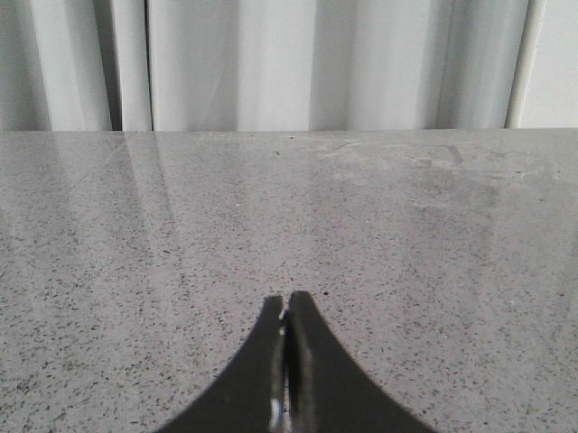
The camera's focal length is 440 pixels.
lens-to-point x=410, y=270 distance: 311 millimetres
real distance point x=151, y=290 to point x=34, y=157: 349 millimetres
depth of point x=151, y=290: 288 millimetres
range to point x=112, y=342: 243 millimetres
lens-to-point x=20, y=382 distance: 218 millimetres
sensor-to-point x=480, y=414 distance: 201 millimetres
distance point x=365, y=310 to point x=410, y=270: 60 millimetres
